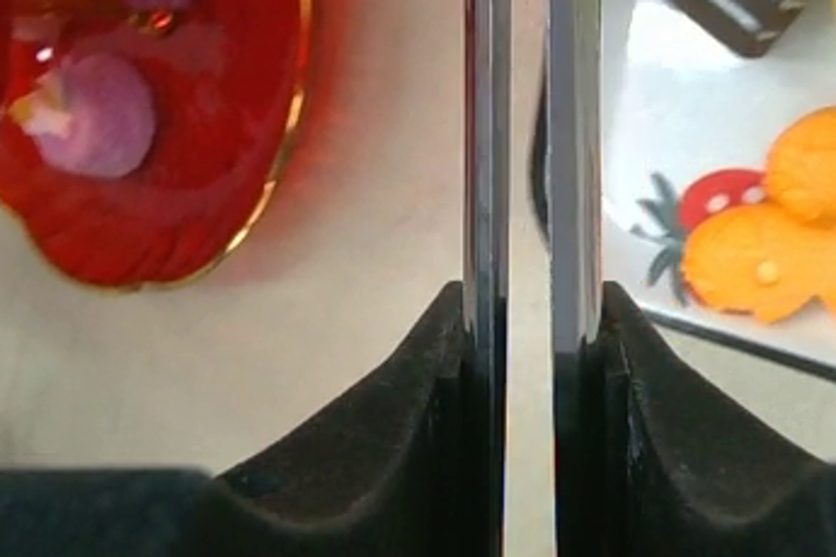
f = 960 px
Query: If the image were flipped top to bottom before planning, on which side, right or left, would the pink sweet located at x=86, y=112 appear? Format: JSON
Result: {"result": "left"}
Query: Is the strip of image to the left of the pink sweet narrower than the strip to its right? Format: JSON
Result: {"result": "yes"}
